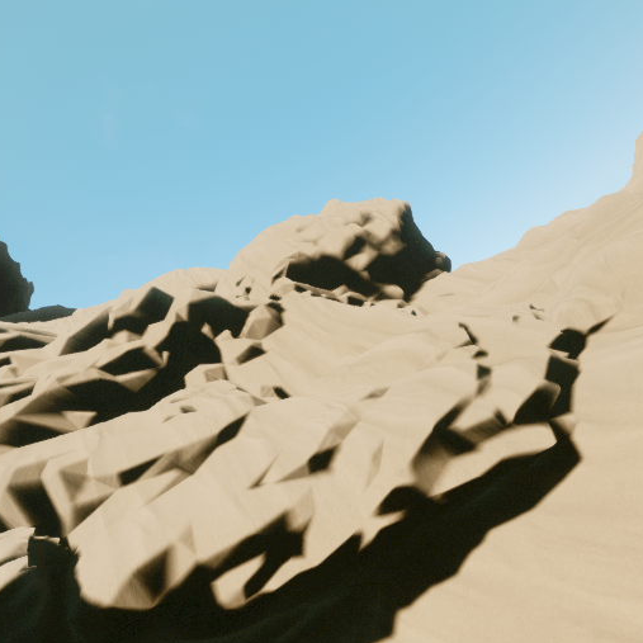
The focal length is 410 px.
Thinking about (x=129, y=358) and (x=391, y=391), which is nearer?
(x=391, y=391)

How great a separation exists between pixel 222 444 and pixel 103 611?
3796mm

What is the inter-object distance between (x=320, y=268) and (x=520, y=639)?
17.5m

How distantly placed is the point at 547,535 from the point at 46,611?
29.4 ft

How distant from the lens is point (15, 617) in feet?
19.3

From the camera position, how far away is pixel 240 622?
275 inches

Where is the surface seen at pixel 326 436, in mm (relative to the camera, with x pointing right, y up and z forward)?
(71, -2311, 8048)

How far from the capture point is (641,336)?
909cm

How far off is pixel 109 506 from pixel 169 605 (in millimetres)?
2755

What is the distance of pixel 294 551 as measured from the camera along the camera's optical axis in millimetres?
7411

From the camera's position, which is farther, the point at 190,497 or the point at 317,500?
the point at 190,497

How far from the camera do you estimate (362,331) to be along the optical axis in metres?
14.3

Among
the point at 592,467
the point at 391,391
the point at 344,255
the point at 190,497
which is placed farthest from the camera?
the point at 344,255

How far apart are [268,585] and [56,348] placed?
13031 millimetres

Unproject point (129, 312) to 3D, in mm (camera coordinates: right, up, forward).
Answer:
(-7545, 328, 15366)

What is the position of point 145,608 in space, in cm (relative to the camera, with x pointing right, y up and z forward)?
(-293, -476, 638)

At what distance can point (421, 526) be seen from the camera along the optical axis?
772 cm

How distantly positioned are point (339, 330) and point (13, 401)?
11.1 meters

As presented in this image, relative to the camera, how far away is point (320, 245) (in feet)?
74.6

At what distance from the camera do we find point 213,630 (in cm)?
691

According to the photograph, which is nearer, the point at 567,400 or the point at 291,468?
the point at 291,468

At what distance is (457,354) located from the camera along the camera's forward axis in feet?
34.2

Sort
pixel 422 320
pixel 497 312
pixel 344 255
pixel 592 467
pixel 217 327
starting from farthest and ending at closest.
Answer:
1. pixel 344 255
2. pixel 217 327
3. pixel 422 320
4. pixel 497 312
5. pixel 592 467
